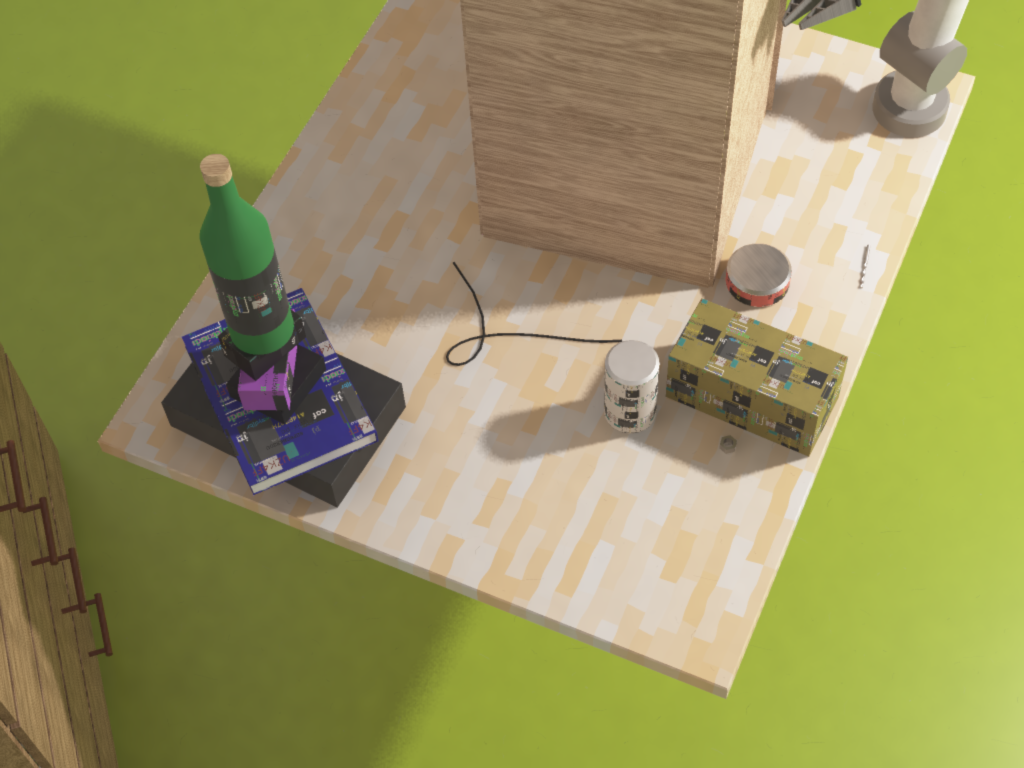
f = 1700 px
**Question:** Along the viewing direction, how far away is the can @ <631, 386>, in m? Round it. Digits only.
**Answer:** 2.0

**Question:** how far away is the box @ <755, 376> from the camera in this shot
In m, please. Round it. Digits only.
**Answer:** 2.1

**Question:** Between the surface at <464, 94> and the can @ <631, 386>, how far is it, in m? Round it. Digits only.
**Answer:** 0.6

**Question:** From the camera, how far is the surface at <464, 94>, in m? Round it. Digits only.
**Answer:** 2.5

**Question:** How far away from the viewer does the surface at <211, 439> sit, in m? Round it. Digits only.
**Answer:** 2.1

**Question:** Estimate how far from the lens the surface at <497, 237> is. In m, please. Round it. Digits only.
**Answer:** 2.3

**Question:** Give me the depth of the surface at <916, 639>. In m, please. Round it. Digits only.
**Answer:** 2.7

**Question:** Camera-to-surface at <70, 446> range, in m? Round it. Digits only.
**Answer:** 2.9

